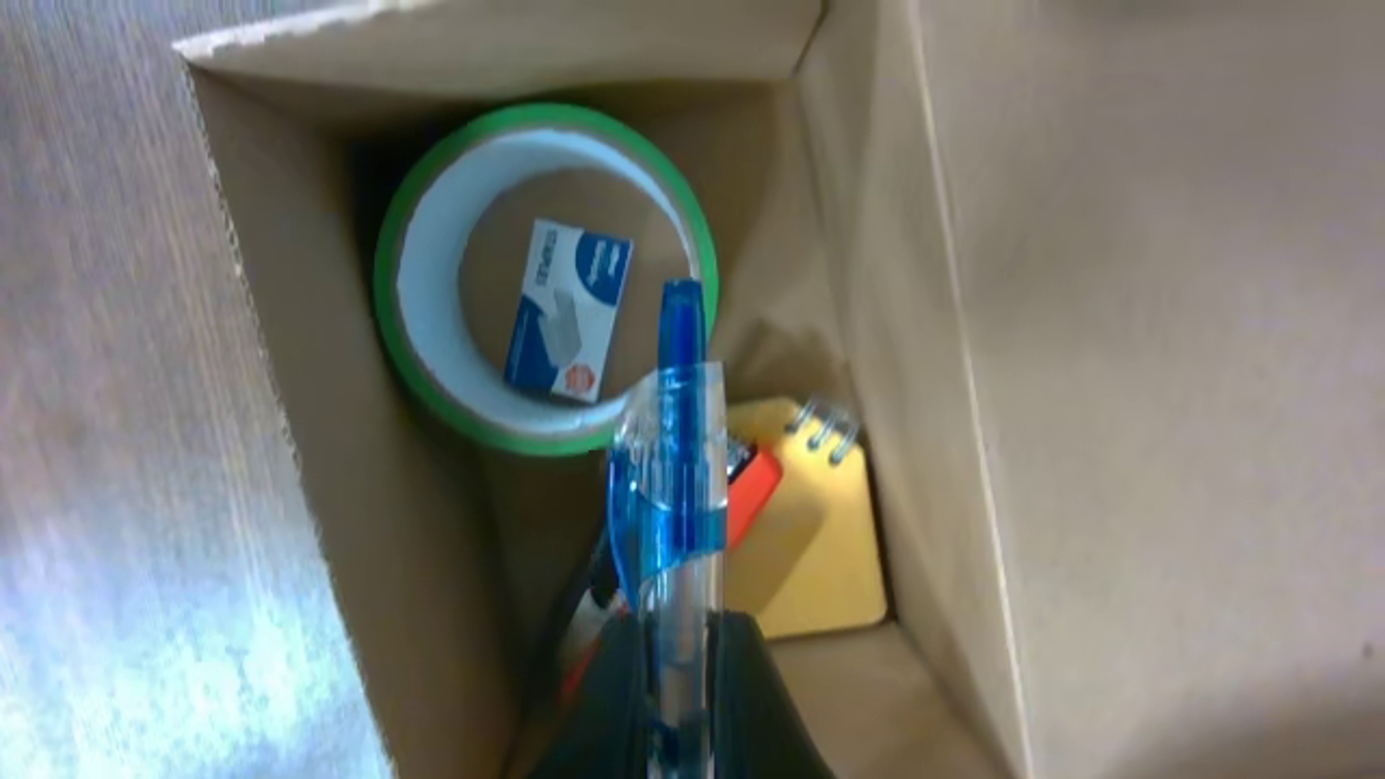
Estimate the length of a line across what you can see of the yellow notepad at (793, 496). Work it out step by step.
True size: about 7.9 cm
Edges: (781, 399), (810, 633)
Size in the image = sqrt((810 - 781)^2 + (633 - 399)^2) = 236 px
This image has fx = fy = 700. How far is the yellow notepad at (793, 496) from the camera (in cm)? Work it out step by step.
Depth = focal length * true size / size in the image = 700 * 7.9 / 236 = 23.4 cm
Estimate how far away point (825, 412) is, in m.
0.222
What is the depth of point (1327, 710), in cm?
14.4
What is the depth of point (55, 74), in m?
0.224
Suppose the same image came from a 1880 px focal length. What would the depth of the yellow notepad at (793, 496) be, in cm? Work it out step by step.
Depth = focal length * true size / size in the image = 1880 * 7.9 / 236 = 62.9 cm
